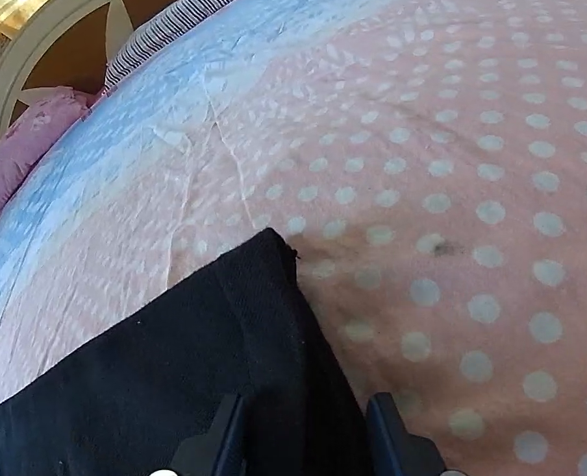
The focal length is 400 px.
The image puts the spot at x=34, y=115 at a depth of 51.5 inches.
The 3D distance between the spot at x=547, y=320 and the spot at x=80, y=138 comes to 44.8 inches.
Between the spot at x=220, y=205 and the spot at x=547, y=320, the one lying at greater depth is the spot at x=220, y=205.
